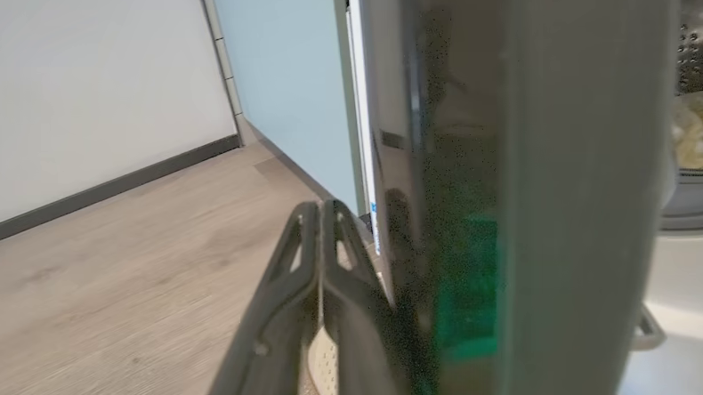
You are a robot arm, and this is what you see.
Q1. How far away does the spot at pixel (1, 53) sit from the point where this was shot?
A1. 85.6 centimetres

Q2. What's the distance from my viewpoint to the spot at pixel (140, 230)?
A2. 96.0 centimetres

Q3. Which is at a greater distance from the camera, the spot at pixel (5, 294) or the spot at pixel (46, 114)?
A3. the spot at pixel (46, 114)

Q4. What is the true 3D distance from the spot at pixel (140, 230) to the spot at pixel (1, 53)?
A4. 48.9 centimetres

